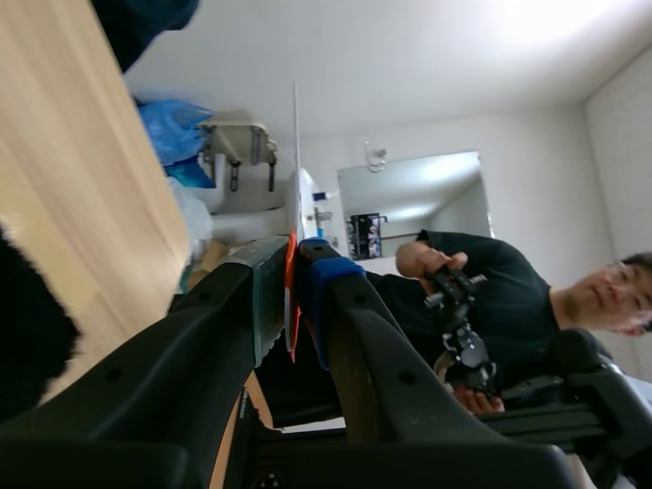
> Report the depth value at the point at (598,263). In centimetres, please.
237.8 cm from the camera.
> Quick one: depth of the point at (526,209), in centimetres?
Approximately 245.4 cm.
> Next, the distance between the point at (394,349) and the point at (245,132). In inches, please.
Somewhere around 88.7 in.
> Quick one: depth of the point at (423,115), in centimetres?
239.8 cm, roughly.
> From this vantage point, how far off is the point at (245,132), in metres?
Roughly 2.183 m.
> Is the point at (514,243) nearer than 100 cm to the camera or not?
no
